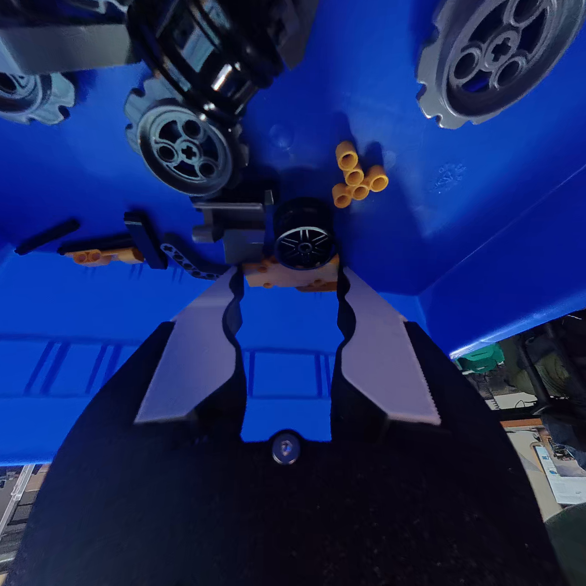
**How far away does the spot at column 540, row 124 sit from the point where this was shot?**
3.6 inches

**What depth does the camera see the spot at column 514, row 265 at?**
5.2 inches

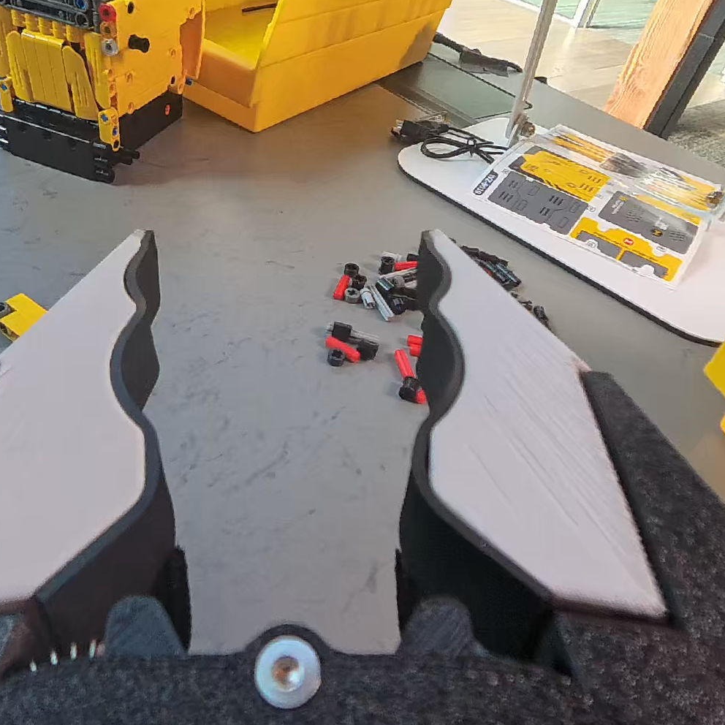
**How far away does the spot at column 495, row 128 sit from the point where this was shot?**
18.0 inches

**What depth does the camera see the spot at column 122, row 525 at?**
2.7 inches

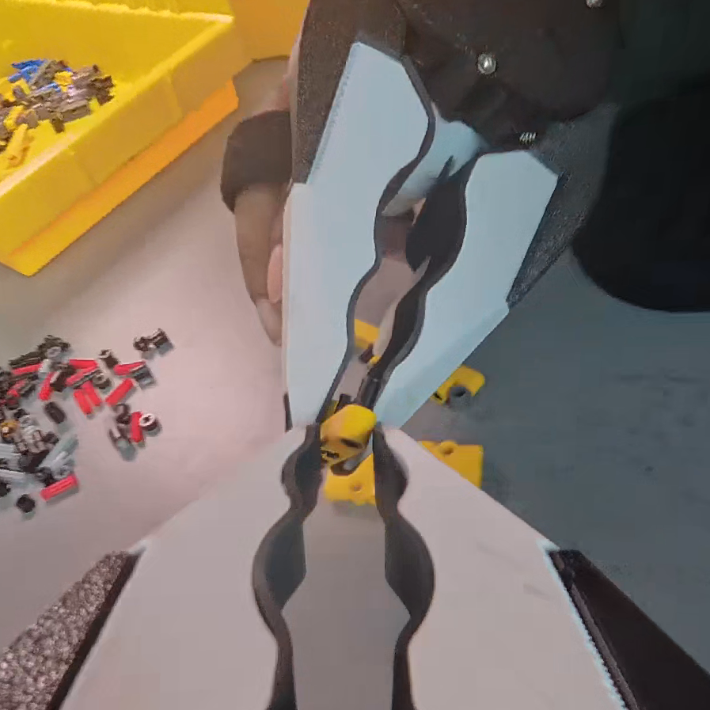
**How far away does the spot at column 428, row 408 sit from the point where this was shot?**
10.1 inches

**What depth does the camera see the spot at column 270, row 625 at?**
3.1 inches

